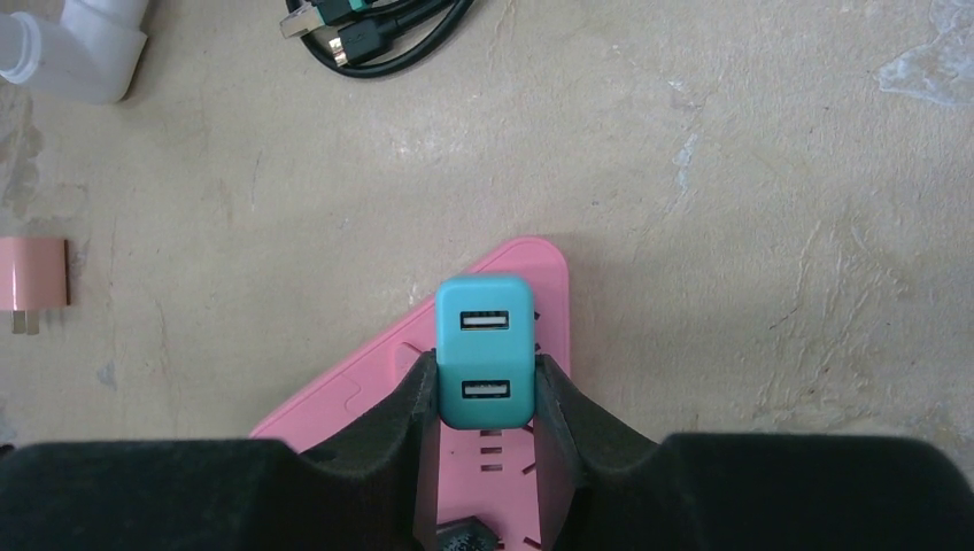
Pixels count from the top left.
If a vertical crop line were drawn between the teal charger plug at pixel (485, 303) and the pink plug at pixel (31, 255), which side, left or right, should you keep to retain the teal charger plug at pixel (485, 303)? Right
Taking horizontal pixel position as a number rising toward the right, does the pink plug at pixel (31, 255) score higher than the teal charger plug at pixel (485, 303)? No
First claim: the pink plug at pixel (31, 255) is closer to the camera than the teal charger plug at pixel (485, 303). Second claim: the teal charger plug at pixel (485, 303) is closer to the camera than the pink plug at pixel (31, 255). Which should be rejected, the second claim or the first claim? The first claim
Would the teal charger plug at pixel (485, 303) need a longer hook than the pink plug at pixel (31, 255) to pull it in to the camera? No
